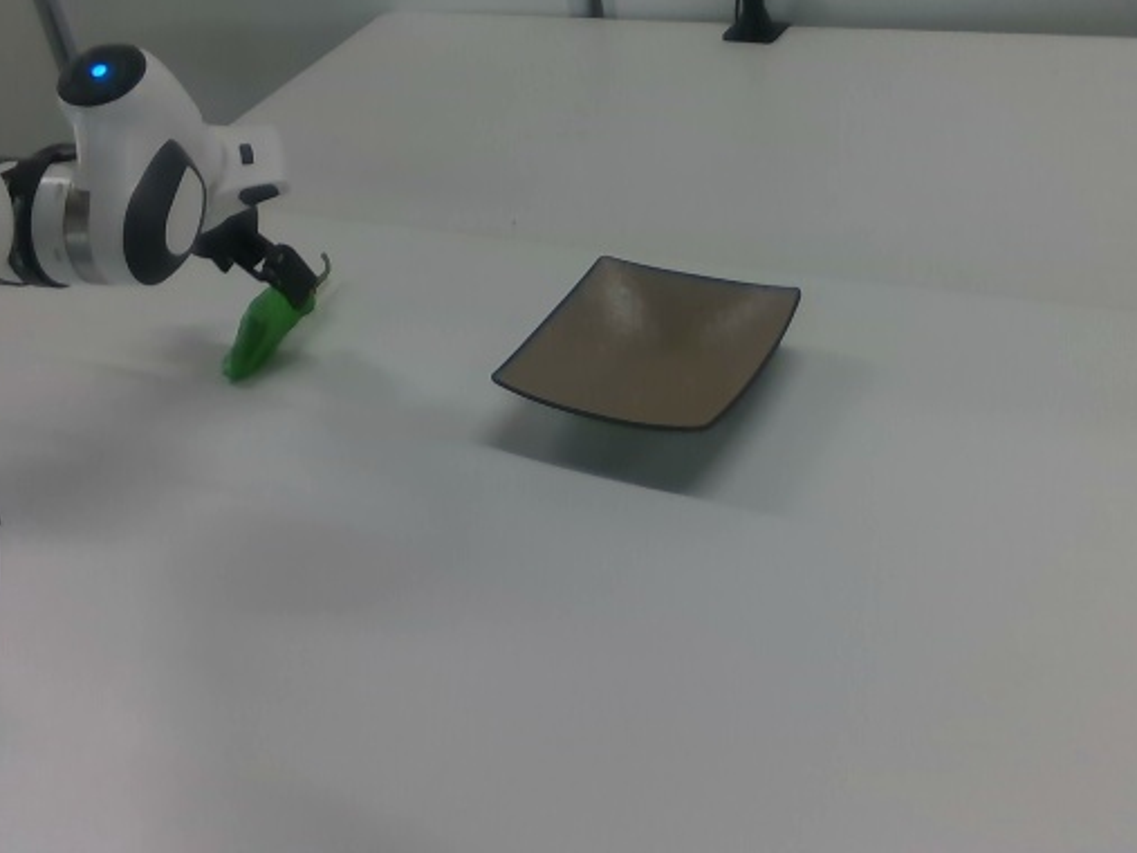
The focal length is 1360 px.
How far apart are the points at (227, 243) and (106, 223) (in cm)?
19.5
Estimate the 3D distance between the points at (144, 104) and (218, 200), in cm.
13.3
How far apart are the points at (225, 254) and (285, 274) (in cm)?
5.7
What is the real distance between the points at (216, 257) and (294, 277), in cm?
7.3
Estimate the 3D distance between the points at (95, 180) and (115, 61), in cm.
9.5
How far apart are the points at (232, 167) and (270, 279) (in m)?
0.149
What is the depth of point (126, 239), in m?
1.016
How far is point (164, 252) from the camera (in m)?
1.040
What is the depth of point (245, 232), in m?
1.212
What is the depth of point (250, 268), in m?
1.256
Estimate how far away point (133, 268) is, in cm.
103.0
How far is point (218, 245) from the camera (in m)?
1.203
